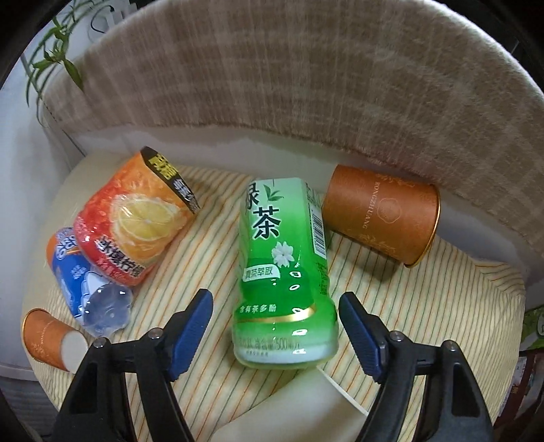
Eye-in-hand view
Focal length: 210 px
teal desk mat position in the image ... No teal desk mat in view.
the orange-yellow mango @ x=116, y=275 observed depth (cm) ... Can't see any orange-yellow mango.
the plaid-covered ledge @ x=306, y=85 distance to camera (cm) ... 10.6
